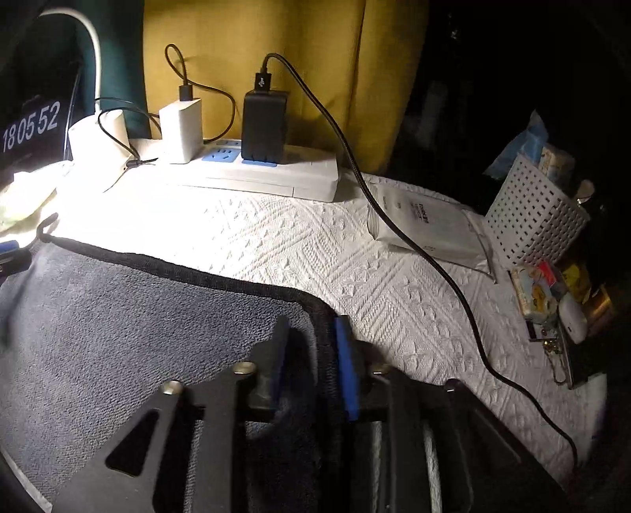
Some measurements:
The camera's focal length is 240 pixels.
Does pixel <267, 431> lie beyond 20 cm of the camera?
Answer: no
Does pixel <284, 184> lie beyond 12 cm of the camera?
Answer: yes
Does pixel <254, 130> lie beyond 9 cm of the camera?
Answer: yes
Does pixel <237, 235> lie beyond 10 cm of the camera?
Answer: yes
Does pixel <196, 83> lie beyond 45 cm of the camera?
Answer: no
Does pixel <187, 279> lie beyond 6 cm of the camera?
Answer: yes
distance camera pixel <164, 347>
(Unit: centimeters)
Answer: 10.4 cm
